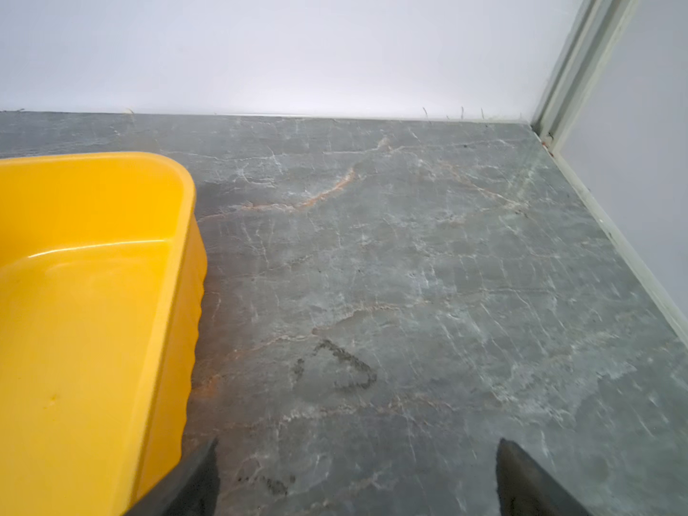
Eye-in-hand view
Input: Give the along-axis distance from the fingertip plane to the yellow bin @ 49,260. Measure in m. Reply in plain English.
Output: In the pointing direction, the distance still to close between the jaws and the yellow bin @ 49,260 is 0.146 m.
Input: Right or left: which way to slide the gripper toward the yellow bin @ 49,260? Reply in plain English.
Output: Compared with the jaws, the yellow bin @ 49,260 is off to the left.
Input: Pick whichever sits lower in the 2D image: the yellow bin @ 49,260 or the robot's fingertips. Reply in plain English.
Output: The robot's fingertips are lower in the 2D image.
